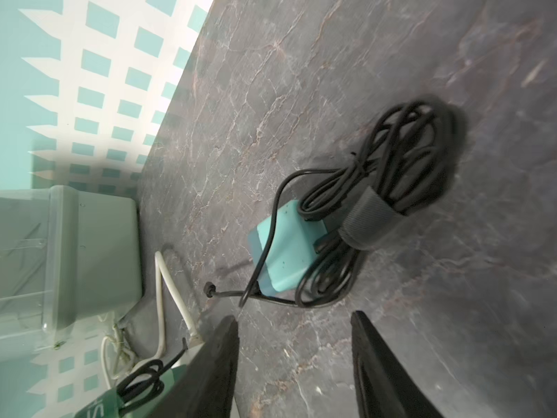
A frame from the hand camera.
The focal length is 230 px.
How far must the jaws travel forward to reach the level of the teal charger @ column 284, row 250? 1.8 in.
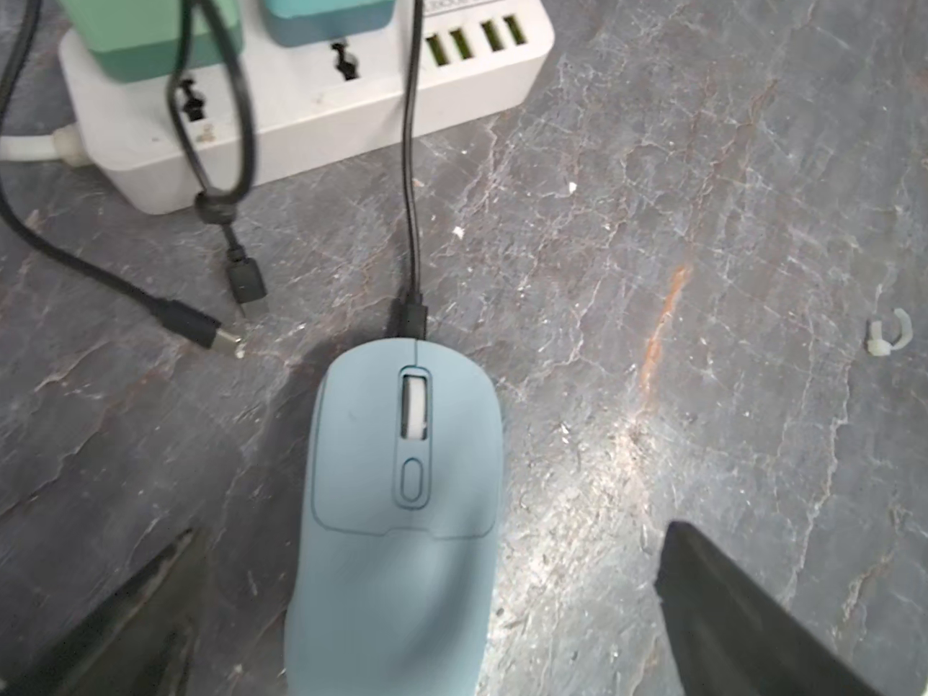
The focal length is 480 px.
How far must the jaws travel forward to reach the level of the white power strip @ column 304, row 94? 3.9 in.
